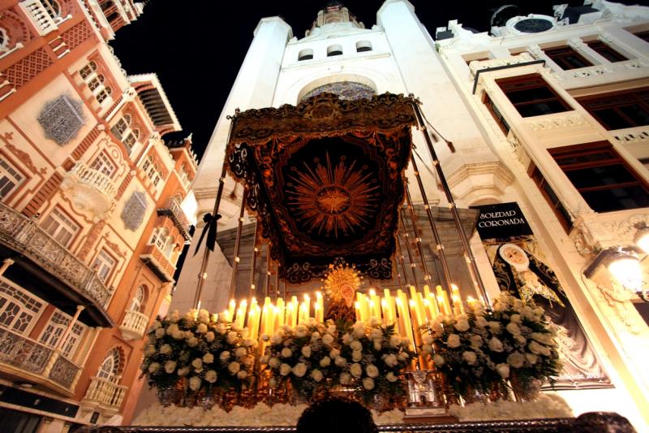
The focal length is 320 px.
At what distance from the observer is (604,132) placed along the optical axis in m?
8.12

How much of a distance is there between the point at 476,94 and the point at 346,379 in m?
11.3

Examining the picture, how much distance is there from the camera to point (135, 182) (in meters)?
16.9

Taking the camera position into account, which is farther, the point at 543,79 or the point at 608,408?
the point at 543,79

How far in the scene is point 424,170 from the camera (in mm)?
9148

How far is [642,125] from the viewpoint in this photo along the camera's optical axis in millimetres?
8828

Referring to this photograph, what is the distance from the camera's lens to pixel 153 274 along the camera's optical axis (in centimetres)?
1791

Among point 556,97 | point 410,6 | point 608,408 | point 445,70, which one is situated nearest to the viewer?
point 608,408

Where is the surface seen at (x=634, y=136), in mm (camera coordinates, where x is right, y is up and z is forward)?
(8101, 2076, 8266)

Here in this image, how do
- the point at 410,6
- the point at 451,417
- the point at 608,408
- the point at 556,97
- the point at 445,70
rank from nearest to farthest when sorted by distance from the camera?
the point at 451,417, the point at 608,408, the point at 556,97, the point at 445,70, the point at 410,6

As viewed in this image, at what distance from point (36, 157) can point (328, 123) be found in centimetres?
1245

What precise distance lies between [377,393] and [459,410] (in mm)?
777

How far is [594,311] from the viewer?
18.2ft

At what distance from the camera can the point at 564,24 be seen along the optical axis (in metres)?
14.5

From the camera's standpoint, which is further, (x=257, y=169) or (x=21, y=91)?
(x=21, y=91)

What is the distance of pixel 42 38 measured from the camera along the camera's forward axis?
1227 centimetres

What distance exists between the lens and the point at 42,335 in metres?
11.6

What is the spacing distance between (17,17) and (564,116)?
1850 cm

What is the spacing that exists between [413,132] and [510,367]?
28.2 feet

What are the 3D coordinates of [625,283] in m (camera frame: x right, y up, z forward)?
(4.73, -1.04, 4.97)

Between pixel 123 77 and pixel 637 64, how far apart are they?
74.1 feet

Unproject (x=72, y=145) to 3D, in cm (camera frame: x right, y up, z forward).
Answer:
(-1055, 296, 1327)
